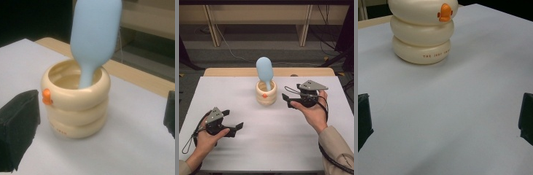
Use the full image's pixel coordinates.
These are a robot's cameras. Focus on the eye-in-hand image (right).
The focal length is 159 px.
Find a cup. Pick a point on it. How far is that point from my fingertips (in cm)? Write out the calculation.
Where the fingertips would meet: pixel (445, 98), depth ~ 11.4 cm
Cup: pixel (423, 33), depth ~ 22.6 cm
Forward = object depth - fingertip depth = 22.6 - 11.4 = 11.2 cm
Right of the fingertips ~ -2.1 cm
Down from the fingertips ~ -8.5 cm
Distance = sqrt(forward**2 + right**2 + down**2) = sqrt(11.2**2 + (-2.1)**2 + (-8.5)**2) = 14.2 cm
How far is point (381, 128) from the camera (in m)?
0.17
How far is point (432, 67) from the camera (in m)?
0.27
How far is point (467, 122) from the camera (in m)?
0.19
